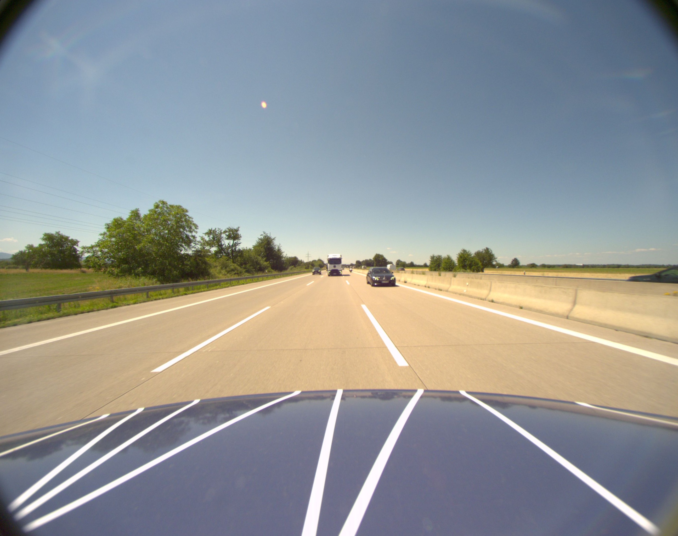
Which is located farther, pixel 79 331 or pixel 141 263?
pixel 141 263

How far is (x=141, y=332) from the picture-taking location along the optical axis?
21.3 ft

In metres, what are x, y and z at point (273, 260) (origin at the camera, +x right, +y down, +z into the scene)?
(-19.84, -2.92, 70.67)

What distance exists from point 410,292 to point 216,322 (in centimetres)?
1059

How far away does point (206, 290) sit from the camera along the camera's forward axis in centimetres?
2014

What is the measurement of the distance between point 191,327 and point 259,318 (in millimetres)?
1913

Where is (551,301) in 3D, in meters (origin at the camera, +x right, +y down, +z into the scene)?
(6.22, 0.91, 7.00)

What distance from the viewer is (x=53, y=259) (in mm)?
76314

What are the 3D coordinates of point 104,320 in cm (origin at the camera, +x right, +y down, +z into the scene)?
(-827, 173, 833)

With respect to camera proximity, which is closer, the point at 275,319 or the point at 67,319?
the point at 275,319

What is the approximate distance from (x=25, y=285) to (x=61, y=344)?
4703 cm

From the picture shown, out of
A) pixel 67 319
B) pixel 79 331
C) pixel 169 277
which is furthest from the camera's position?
pixel 169 277

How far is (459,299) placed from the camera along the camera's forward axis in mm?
11206

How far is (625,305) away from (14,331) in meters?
16.1

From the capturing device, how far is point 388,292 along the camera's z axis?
14.8 m

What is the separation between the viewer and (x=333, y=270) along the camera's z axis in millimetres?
42094

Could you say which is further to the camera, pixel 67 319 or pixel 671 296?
pixel 67 319

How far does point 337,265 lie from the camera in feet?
138

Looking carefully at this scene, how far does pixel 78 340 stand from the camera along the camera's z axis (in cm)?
598

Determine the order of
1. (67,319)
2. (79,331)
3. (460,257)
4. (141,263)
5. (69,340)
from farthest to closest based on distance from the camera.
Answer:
(460,257) > (141,263) > (67,319) > (79,331) > (69,340)

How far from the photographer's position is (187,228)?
2975 cm

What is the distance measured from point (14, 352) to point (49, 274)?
78.6 metres

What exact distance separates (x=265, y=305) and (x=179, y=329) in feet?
13.7
